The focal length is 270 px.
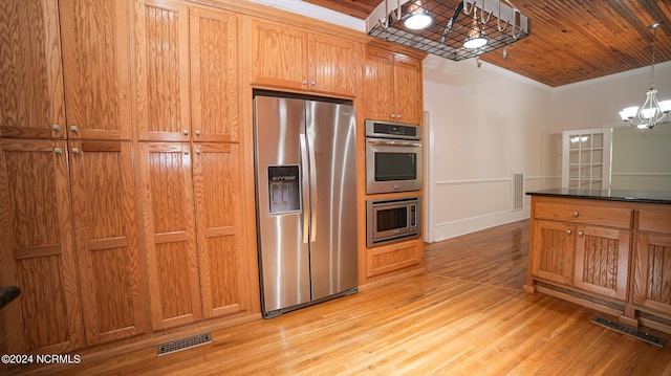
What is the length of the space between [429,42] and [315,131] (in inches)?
53.9

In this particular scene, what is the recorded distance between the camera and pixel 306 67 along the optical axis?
93.6 inches

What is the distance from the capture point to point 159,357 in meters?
1.81

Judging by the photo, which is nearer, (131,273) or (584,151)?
(131,273)

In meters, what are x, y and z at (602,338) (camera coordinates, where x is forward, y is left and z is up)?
(1.92, -1.88, -1.06)

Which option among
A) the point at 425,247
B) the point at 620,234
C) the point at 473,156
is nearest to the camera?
the point at 620,234

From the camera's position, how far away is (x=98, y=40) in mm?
1727

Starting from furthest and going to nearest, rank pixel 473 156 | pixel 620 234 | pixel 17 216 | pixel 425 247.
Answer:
1. pixel 473 156
2. pixel 425 247
3. pixel 620 234
4. pixel 17 216

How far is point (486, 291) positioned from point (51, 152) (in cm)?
360

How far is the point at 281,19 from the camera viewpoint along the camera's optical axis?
2.24m

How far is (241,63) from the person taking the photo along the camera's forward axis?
212 centimetres

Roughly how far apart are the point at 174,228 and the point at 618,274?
11.1 ft

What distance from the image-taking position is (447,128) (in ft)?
15.0

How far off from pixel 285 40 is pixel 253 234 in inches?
63.9

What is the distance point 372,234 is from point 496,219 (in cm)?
395

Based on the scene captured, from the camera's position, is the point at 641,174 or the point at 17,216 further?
the point at 641,174

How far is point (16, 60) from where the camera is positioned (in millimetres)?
1561

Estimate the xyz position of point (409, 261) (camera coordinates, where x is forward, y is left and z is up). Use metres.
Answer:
(3.05, -0.83, -0.82)

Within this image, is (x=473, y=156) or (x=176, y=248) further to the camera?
(x=473, y=156)

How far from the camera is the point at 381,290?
277cm

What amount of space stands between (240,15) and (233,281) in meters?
2.07

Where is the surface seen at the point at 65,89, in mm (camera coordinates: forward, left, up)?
(1673, 1653, 603)

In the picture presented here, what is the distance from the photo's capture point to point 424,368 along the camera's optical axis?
65.2 inches
